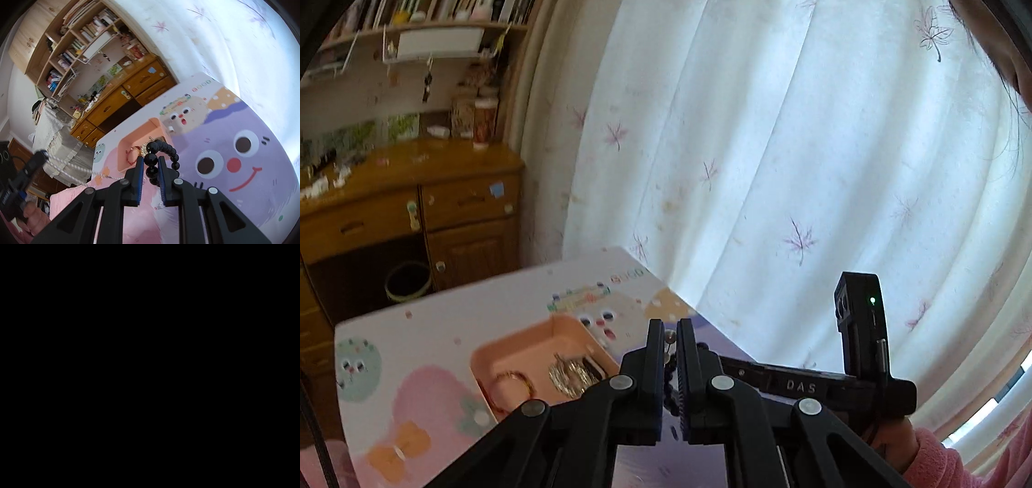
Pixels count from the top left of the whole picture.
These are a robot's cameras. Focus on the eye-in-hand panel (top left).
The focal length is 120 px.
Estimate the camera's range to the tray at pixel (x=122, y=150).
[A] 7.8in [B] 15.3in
[B]
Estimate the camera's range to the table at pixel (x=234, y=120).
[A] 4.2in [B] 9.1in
[B]
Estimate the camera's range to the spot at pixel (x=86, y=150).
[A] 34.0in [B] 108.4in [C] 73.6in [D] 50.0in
[D]
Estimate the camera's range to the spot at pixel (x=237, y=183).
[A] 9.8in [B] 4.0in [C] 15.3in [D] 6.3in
[D]
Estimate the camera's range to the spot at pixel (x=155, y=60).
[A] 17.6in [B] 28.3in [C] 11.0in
[B]
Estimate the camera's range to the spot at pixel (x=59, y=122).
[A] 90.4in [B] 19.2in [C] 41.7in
[C]
